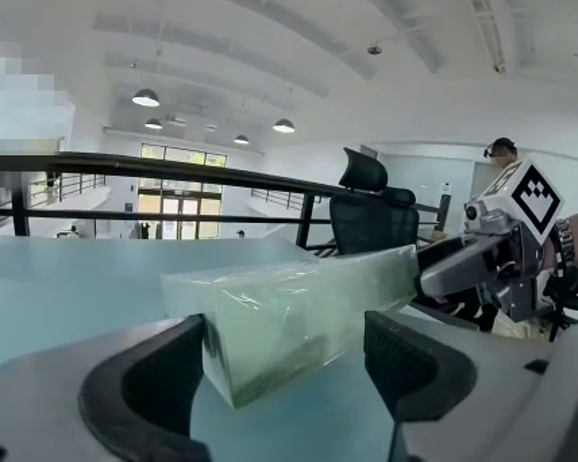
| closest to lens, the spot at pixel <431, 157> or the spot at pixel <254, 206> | the spot at pixel <431, 157> |
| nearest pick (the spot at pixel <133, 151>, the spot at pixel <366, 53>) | the spot at pixel <366, 53> |
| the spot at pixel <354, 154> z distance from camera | 0.86 meters |
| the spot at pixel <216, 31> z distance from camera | 2.82 meters |
